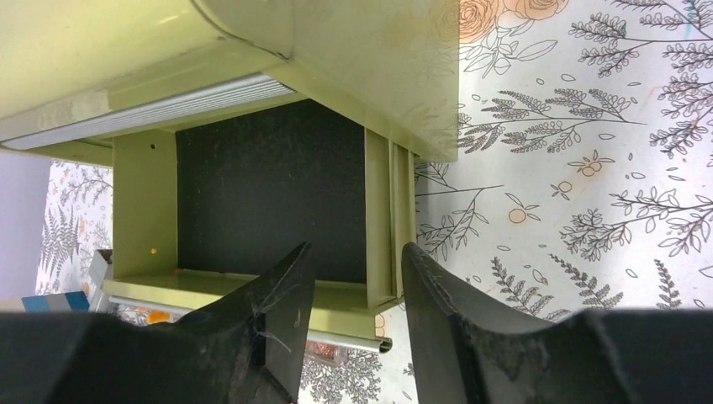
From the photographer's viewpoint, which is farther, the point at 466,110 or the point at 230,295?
the point at 466,110

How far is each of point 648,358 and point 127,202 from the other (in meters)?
0.335

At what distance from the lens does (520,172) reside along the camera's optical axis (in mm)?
198

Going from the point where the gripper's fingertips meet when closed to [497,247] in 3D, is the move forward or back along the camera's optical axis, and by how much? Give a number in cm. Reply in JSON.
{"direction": "forward", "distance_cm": 5.2}

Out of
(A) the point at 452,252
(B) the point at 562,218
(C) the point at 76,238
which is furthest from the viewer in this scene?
(C) the point at 76,238

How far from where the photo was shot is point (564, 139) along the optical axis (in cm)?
18.8

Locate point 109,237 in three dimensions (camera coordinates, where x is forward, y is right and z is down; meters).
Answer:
(0.421, -0.293, 0.037)

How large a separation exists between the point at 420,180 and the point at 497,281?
74mm

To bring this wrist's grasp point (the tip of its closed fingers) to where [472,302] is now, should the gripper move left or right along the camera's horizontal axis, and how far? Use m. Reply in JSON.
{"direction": "right", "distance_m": 0.027}

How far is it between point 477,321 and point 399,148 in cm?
12.4

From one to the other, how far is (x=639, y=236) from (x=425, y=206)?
10.8 cm

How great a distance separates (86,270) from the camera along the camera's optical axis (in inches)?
17.51

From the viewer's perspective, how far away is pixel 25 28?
100 millimetres

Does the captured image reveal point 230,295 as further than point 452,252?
No

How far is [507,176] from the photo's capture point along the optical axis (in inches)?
7.93

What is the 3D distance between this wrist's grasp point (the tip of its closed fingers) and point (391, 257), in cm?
3.2

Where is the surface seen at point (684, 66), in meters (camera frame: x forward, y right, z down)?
(0.166, 0.149, -0.064)

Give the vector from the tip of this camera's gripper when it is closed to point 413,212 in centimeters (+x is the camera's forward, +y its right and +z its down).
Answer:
(4.7, 2.9, -1.5)

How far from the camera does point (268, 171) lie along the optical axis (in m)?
0.269

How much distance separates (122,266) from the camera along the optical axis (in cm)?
28.7

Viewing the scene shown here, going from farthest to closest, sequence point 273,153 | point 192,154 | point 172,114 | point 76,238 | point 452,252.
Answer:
point 76,238 > point 192,154 > point 273,153 > point 452,252 > point 172,114

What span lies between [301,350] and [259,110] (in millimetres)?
212

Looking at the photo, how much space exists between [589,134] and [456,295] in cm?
14.4

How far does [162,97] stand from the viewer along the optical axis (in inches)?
4.79

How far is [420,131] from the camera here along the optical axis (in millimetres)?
170

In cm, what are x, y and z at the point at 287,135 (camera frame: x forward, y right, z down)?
(26.2, -5.2, -5.0)
